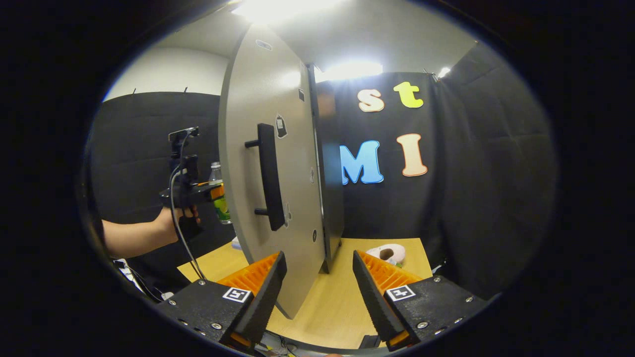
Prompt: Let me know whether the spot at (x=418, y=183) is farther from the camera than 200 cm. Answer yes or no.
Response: no

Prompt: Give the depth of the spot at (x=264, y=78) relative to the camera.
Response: 20.1 cm

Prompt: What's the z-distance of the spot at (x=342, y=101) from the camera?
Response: 103.0 cm

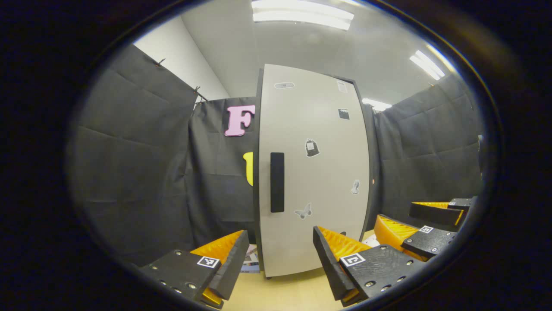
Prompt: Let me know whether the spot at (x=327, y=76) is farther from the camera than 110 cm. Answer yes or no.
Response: no

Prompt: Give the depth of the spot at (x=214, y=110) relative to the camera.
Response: 120.6 cm

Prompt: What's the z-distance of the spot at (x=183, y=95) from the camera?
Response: 96.9 cm

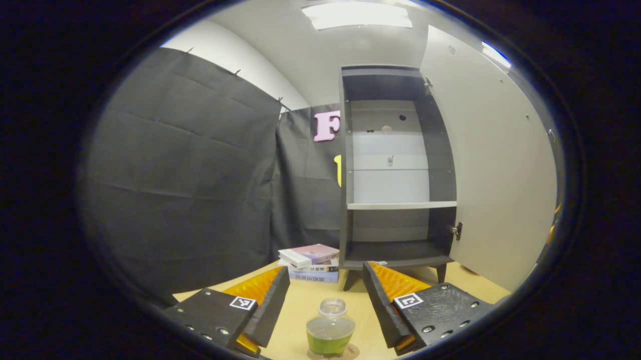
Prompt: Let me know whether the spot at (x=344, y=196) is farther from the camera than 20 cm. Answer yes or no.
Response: yes

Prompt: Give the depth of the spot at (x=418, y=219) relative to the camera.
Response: 64.3 cm

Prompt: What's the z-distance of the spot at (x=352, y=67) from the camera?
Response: 55.1 cm

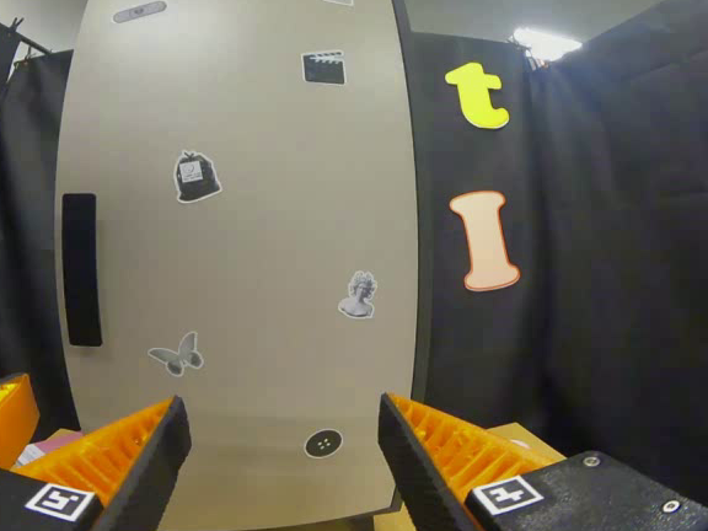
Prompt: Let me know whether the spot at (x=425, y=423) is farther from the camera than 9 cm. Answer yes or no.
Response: yes

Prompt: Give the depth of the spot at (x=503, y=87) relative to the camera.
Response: 115.7 cm

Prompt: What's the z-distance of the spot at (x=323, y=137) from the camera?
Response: 35.6 cm

